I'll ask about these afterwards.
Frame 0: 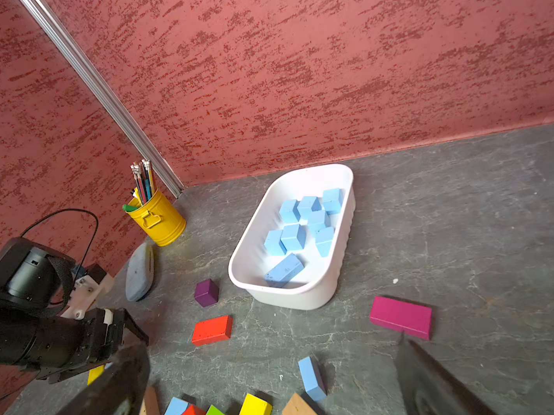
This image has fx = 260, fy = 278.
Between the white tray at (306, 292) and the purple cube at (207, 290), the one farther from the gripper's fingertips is the purple cube.
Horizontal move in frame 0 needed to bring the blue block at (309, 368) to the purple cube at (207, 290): left.
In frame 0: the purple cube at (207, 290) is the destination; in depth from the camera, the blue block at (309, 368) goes farther
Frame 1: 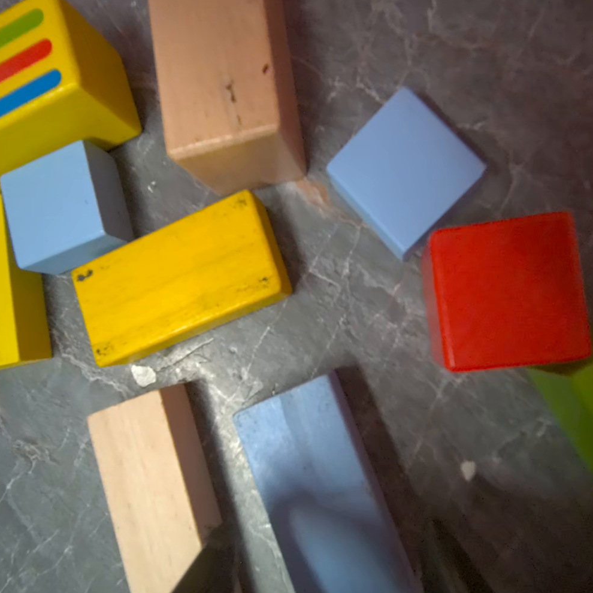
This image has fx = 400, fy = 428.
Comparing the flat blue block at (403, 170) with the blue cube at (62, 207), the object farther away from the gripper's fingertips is the blue cube.
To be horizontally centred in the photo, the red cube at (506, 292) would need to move left.
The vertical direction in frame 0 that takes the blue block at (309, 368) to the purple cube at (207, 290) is up.
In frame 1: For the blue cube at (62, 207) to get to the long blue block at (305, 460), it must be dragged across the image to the right.
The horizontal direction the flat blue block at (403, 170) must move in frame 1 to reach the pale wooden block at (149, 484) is left.
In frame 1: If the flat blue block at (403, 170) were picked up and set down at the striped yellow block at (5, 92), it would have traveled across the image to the left.
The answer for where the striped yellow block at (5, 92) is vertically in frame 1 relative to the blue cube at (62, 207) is up.
